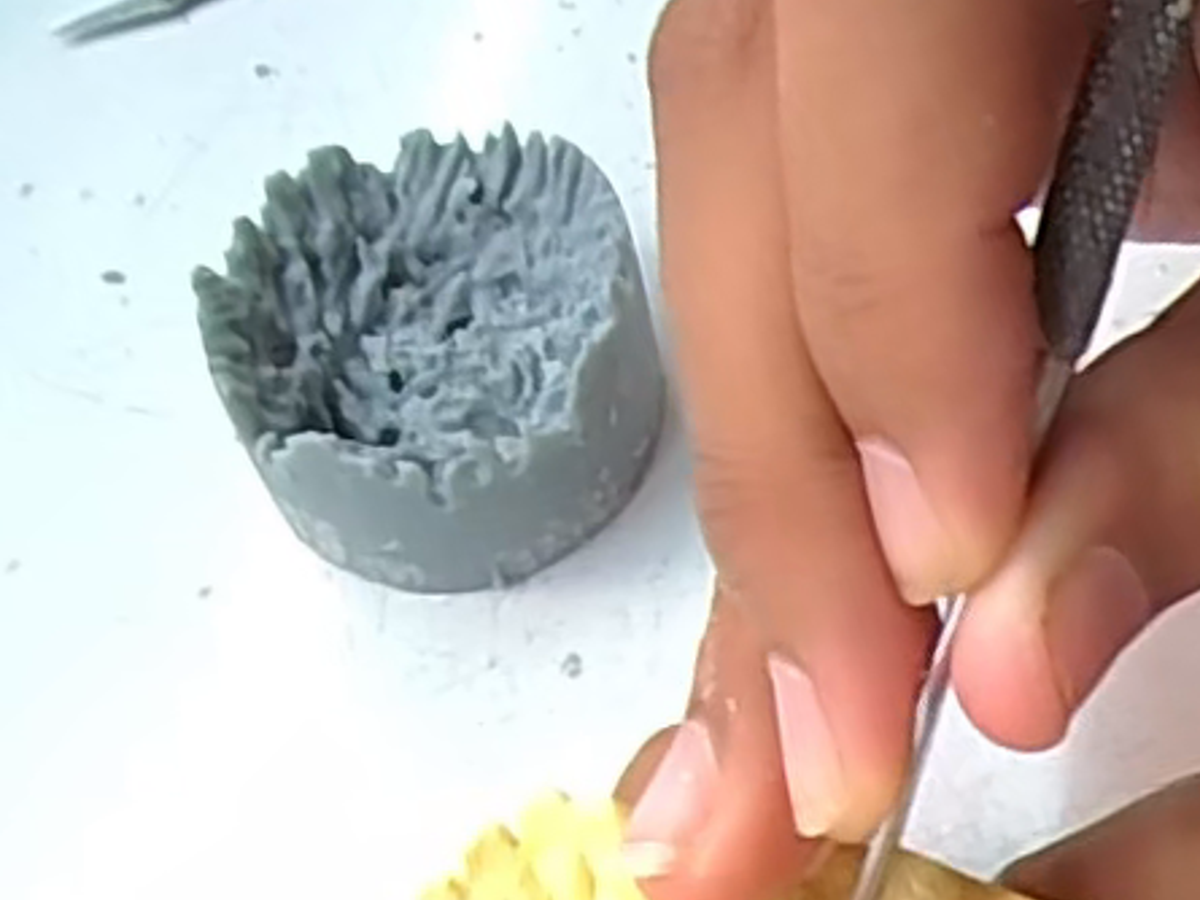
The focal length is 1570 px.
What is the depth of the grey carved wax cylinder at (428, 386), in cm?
19.0
